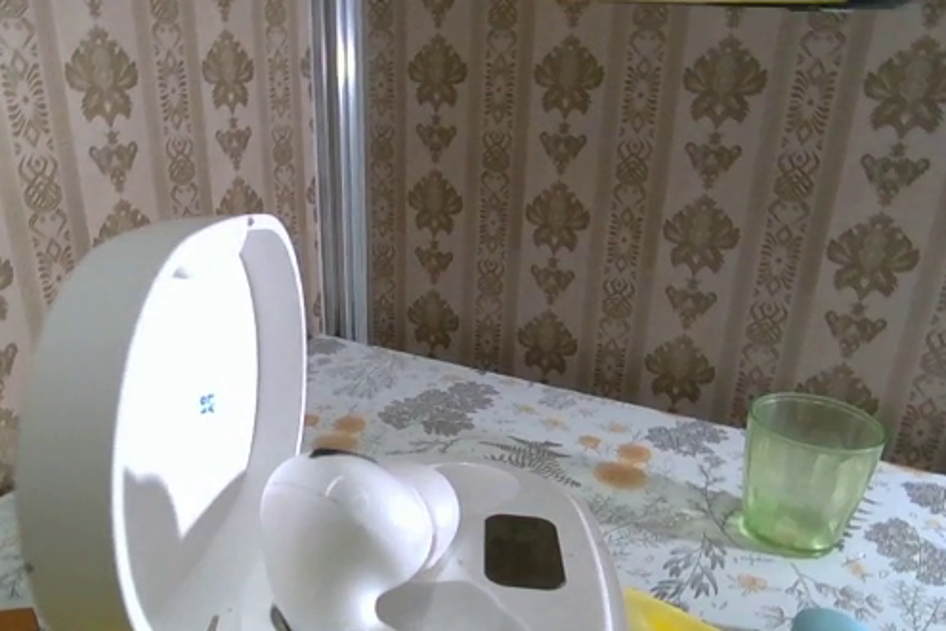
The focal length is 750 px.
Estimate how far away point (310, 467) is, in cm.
9.3
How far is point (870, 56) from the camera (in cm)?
58.0
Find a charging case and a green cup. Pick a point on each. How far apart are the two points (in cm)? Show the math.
Charging case: at (163, 415), depth ≈ 7.9 cm
Green cup: at (795, 505), depth ≈ 48.1 cm
Offset in the image plane ≈ 28.6 cm
Depth offset = 48.1 - 7.9 = 40.2 cm
Straight-line distance = √(offset in the image plane² + depth offset²) = √(28.6² + 40.2²) = 49.3 cm
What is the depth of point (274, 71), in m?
0.754
